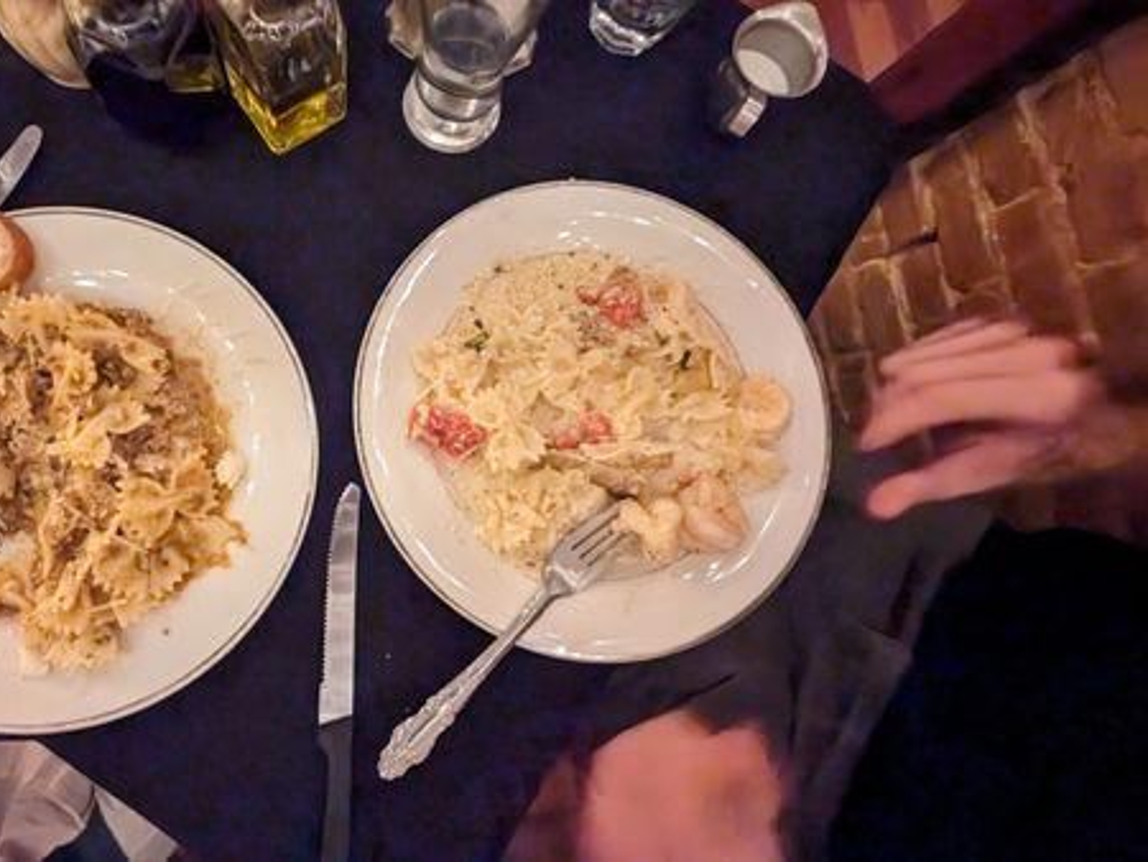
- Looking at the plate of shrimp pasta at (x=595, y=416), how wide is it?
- Approx. 0.26 m.
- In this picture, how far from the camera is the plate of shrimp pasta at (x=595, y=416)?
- Approx. 0.77 m.
